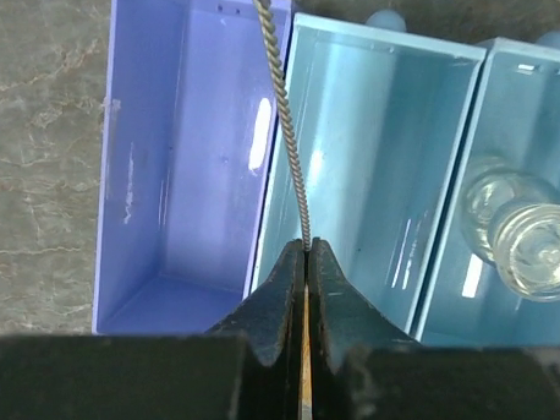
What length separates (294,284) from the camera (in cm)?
10.6

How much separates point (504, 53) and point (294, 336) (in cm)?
14.8

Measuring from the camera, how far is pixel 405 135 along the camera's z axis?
0.841 feet

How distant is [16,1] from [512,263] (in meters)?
0.29

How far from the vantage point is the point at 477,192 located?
0.738 ft

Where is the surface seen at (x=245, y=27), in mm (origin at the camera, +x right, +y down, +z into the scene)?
(-18, -97, 253)

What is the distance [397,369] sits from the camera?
33 mm

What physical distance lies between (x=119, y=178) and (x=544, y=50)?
0.19 m

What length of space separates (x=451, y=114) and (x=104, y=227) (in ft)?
0.54

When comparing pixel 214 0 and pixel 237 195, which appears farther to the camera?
pixel 237 195

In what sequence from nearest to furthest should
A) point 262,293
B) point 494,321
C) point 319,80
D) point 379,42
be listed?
point 262,293 < point 379,42 < point 319,80 < point 494,321

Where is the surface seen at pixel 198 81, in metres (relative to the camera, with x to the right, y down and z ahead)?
(-0.045, -0.072, 0.269)

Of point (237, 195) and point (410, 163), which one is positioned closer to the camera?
point (410, 163)

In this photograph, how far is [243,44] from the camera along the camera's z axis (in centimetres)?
25.7

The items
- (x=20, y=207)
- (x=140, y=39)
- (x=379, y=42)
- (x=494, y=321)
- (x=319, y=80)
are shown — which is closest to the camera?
(x=379, y=42)

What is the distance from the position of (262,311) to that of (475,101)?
0.14m

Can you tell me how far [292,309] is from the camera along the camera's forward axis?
0.09m

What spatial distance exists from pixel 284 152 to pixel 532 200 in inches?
4.05

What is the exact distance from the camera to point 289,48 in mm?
189

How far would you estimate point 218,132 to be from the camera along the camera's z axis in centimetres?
27.5

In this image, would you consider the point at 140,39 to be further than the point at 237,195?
No

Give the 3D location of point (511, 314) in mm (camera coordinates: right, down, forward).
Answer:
(135, 61, 273)

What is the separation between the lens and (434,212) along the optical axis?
20.0 cm
